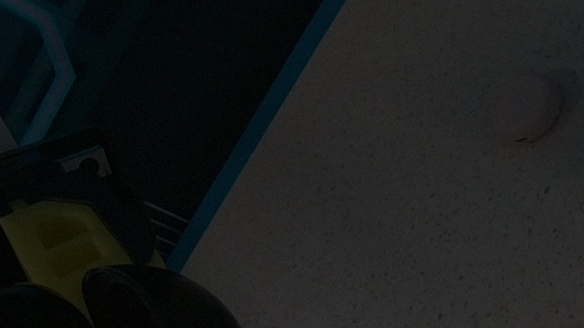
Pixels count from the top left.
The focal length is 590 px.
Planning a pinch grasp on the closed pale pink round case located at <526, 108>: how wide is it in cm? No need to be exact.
4 cm.
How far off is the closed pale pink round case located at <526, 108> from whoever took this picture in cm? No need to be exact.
37 cm.
